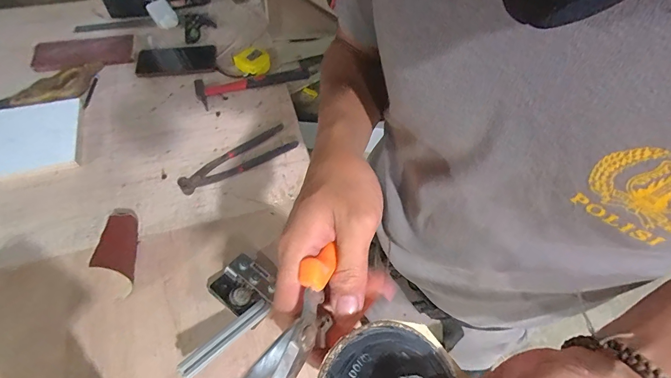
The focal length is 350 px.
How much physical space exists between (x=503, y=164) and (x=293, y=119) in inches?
20.36

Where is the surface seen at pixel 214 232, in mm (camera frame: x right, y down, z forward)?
(-200, 71, 581)

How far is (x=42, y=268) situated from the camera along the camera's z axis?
0.555 meters

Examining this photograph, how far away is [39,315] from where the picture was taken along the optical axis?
1.704 feet

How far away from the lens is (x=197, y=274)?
54.5cm

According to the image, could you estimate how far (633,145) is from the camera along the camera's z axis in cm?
17.2

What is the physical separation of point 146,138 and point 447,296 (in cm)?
60.9

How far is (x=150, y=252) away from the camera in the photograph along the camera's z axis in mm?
560

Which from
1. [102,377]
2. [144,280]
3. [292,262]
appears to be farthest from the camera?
[144,280]

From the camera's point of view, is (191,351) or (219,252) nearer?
(191,351)

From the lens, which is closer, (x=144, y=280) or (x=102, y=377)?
(x=102, y=377)

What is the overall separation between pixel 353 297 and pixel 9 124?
864mm

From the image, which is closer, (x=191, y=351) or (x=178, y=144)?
(x=191, y=351)

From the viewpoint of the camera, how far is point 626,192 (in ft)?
0.610

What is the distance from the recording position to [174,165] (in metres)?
0.647

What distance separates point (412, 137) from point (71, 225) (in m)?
0.590

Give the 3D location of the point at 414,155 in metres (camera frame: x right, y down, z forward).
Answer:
(0.071, -0.030, 0.312)

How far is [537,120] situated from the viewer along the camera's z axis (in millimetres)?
199

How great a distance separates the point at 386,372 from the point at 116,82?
80.9 centimetres

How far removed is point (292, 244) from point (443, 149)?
0.440 ft

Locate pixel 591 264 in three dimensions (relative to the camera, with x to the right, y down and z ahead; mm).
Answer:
(188, 55, 258)

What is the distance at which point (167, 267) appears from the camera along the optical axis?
54.7cm

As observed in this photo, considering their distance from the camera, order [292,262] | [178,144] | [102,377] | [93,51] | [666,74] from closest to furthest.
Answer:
[666,74] → [292,262] → [102,377] → [178,144] → [93,51]
